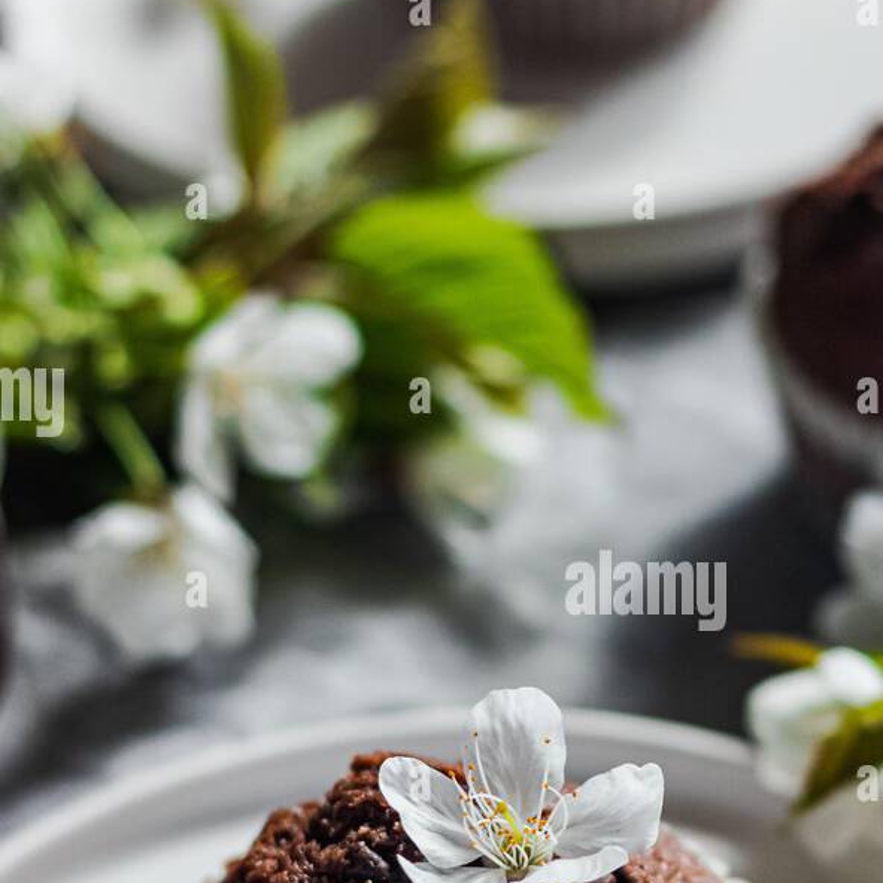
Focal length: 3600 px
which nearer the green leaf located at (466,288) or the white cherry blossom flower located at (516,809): The white cherry blossom flower.
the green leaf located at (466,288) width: 2.6 centimeters.
